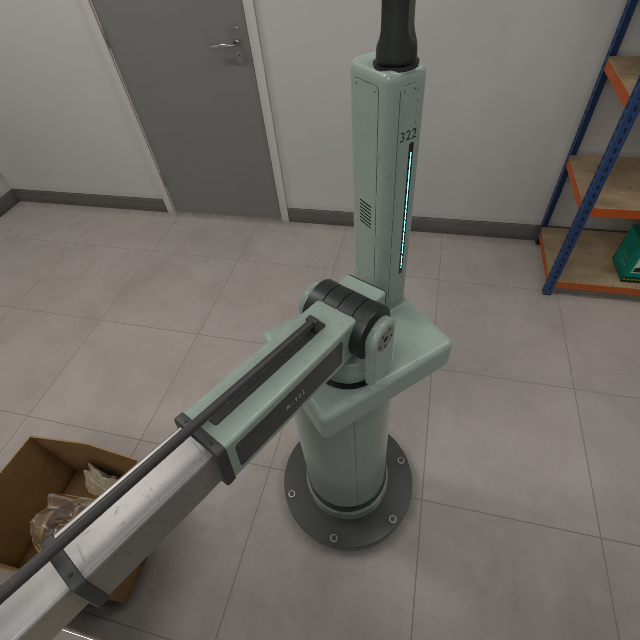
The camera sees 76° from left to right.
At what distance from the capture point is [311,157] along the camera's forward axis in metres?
2.354

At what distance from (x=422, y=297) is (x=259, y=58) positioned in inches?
56.61

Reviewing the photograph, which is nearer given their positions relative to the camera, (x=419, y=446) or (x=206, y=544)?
(x=206, y=544)

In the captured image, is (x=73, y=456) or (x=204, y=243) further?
(x=204, y=243)

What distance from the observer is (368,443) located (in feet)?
3.467

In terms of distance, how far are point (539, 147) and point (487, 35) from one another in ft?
1.927

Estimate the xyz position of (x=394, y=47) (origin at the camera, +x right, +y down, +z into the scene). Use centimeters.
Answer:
(10.5, -38.4, 58.0)

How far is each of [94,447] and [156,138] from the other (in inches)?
74.91

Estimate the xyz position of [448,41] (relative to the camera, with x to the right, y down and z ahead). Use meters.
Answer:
(0.559, -1.211, 1.791)

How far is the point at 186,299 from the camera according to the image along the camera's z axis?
231.7cm

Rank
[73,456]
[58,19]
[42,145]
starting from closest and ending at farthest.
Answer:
1. [73,456]
2. [58,19]
3. [42,145]

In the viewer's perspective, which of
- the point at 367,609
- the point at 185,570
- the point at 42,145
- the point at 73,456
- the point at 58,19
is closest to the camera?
the point at 367,609

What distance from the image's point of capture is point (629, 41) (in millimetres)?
1650

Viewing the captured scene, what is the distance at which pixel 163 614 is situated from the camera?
1350 millimetres

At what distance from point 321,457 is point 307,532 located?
0.490m

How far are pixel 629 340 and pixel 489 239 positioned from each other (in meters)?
0.894

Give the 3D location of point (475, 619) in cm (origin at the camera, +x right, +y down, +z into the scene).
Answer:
(48.1, 92.7, 127.5)

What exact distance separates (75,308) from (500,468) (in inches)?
90.78

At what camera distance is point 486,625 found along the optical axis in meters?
1.263

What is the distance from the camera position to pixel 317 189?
2.503 metres

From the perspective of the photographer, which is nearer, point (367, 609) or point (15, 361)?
point (367, 609)

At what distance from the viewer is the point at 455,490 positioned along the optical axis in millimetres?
1529

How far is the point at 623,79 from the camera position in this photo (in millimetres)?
1529
